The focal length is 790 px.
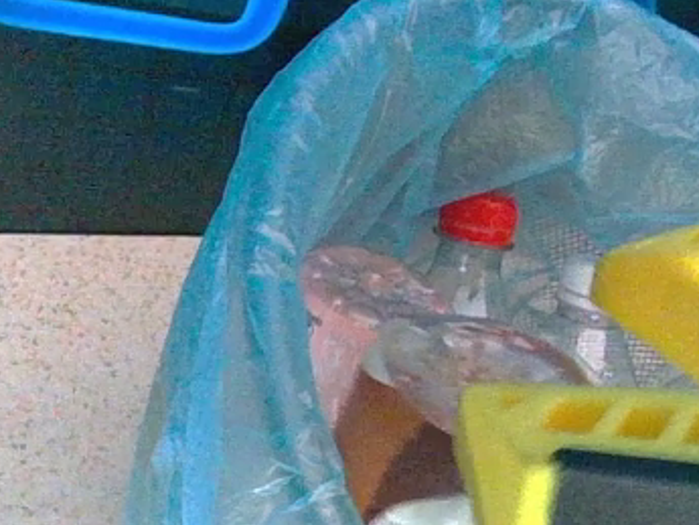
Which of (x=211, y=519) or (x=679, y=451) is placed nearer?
(x=679, y=451)

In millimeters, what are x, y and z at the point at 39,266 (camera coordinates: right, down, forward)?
(-165, 3, 450)

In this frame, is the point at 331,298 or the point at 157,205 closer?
the point at 331,298

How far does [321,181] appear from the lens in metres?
0.196

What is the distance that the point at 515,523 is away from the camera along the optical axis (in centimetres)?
11.7

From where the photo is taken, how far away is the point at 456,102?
26.3 cm

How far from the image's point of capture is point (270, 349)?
0.461 ft

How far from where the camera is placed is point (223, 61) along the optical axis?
389 millimetres

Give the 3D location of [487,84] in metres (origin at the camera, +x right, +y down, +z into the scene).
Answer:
(0.046, -0.059, 0.264)

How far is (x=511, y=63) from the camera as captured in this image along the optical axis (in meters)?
0.261

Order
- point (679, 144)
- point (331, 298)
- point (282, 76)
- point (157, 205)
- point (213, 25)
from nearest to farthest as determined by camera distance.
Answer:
point (282, 76), point (331, 298), point (679, 144), point (213, 25), point (157, 205)

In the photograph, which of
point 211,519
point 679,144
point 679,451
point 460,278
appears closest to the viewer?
point 679,451

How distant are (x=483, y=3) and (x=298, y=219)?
11.0 centimetres

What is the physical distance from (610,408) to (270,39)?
303 millimetres

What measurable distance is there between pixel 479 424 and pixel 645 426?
0.029 m

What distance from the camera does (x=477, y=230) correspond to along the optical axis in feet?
0.997

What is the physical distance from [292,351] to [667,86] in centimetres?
19.1

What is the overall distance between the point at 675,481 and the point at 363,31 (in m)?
0.140

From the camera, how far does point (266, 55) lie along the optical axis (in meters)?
0.392

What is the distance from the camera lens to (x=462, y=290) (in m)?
0.307

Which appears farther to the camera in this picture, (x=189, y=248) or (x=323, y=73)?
(x=189, y=248)

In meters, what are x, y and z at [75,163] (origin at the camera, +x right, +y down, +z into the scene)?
(-0.136, -0.049, 0.423)

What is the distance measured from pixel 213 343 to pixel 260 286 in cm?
1.3
